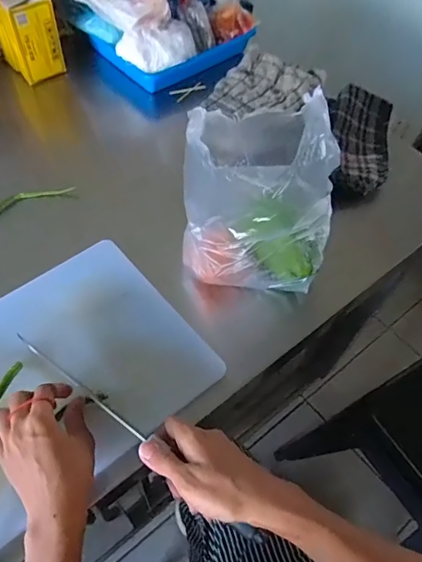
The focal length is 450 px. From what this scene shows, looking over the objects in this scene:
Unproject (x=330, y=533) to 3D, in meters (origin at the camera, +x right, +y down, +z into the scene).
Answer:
(0.084, 0.178, 0.311)

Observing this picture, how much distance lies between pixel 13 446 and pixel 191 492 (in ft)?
0.491

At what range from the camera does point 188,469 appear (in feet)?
1.083

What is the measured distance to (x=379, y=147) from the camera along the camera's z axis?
68.7 centimetres

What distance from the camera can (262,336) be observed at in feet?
1.890

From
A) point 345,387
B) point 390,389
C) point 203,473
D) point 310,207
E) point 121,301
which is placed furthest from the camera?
point 345,387

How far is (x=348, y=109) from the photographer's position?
70.6cm

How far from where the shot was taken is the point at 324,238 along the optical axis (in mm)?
507

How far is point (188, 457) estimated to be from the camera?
0.344 metres

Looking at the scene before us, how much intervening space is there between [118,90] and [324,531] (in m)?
0.785

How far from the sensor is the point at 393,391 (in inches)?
35.79

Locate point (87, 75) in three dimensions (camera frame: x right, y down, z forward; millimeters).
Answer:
(-230, -380, 840)

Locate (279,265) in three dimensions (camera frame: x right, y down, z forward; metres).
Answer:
(0.076, -0.016, 0.507)

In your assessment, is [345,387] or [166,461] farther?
[345,387]

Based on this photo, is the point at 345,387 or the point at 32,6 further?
the point at 345,387

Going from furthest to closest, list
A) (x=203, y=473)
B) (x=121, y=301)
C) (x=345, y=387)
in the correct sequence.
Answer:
(x=345, y=387), (x=121, y=301), (x=203, y=473)

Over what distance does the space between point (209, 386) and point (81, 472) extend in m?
0.163

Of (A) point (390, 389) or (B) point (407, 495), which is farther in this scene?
(A) point (390, 389)

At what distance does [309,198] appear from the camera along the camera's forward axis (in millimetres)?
436

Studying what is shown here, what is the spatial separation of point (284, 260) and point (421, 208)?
36.6 centimetres

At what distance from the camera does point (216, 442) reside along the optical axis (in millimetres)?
352

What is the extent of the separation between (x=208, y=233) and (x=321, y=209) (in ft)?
0.395

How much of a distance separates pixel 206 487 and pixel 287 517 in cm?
6.0
